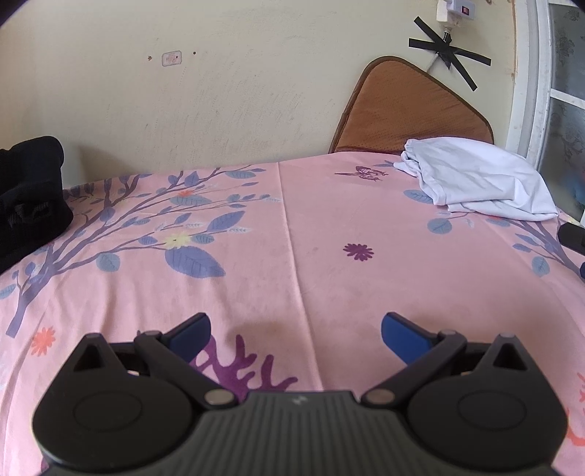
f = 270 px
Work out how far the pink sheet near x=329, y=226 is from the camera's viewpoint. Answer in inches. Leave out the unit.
11.2
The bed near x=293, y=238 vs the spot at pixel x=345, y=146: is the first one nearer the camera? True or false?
True.
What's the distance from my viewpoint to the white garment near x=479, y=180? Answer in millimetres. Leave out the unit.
315
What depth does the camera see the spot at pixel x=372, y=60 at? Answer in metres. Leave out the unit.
0.400
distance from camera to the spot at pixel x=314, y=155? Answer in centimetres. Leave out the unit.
49.6
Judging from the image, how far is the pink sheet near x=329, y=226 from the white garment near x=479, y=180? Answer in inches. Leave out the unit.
9.3
